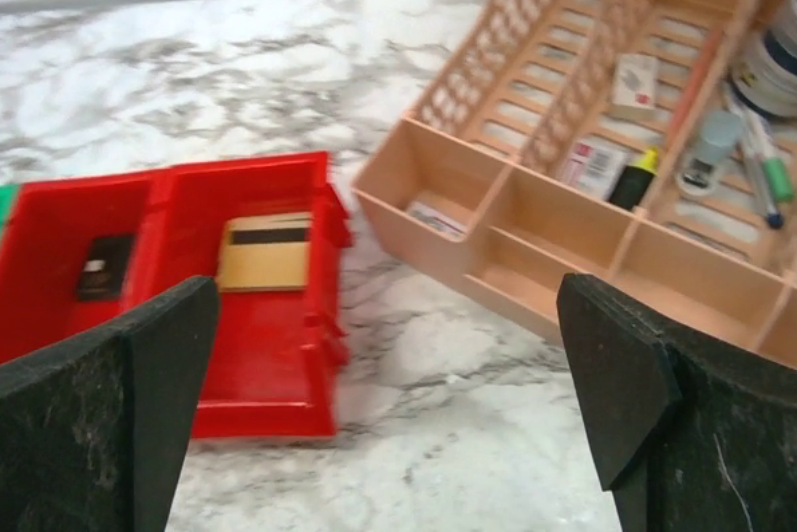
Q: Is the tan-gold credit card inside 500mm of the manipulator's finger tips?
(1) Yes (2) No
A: (1)
